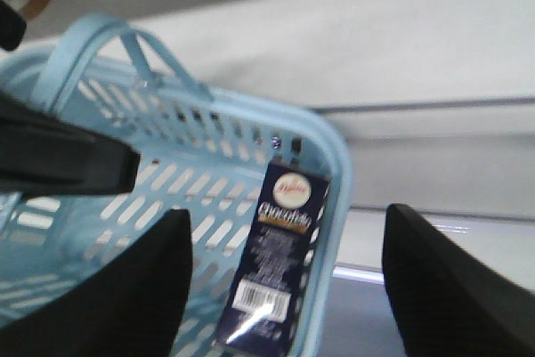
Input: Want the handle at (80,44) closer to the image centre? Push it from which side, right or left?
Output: left
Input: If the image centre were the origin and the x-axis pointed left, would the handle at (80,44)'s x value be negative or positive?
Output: positive
